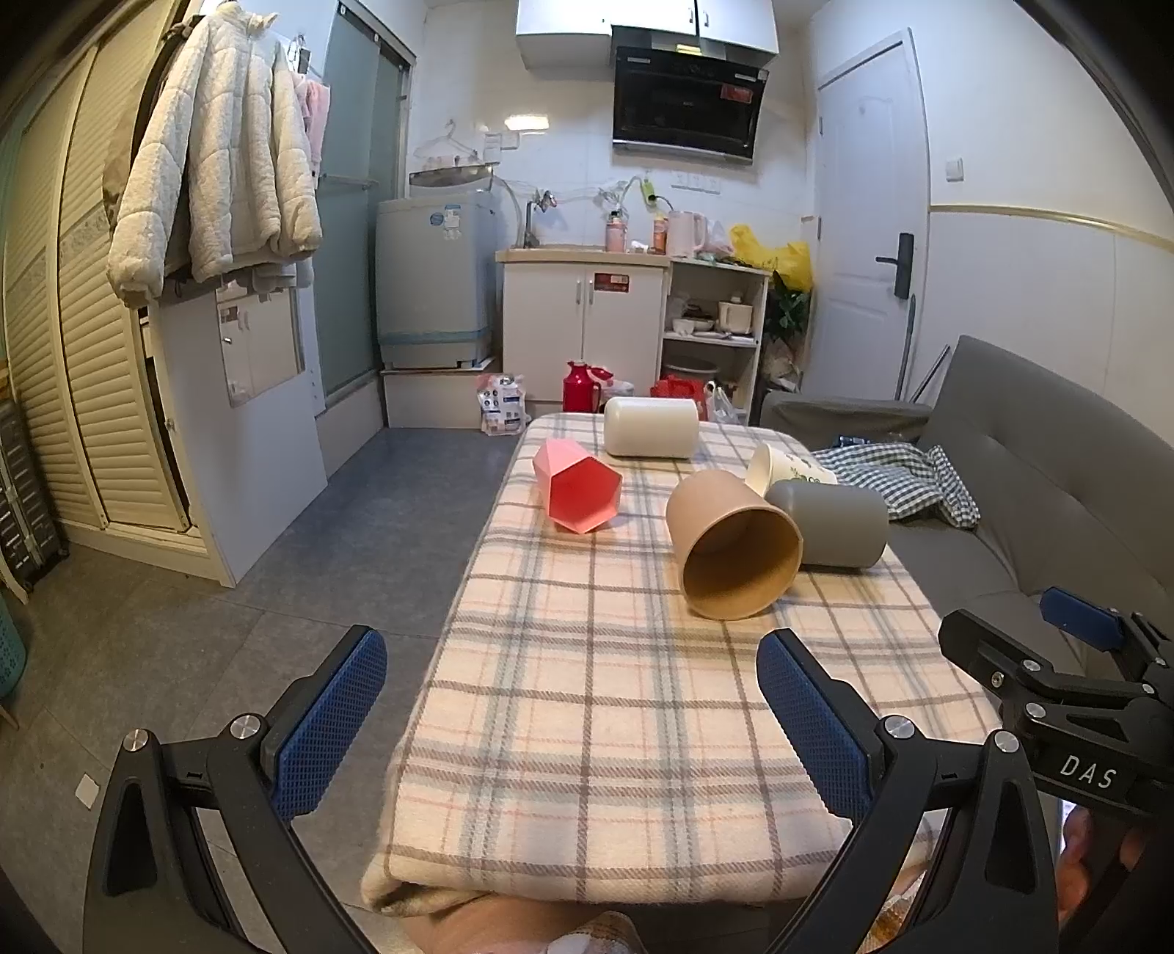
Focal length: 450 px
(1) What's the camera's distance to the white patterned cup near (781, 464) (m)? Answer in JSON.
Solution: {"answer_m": 0.386}
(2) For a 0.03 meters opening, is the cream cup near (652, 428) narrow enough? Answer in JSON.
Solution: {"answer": false}
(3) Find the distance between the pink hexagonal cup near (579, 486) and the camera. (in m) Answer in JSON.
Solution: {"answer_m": 0.371}
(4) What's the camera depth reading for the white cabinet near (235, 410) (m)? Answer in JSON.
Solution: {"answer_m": 0.956}
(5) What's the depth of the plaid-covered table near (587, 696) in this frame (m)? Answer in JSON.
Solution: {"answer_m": 0.241}
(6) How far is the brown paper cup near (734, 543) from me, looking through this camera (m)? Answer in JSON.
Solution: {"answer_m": 0.357}
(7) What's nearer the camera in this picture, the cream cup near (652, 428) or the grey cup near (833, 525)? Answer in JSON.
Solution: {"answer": "grey cup"}
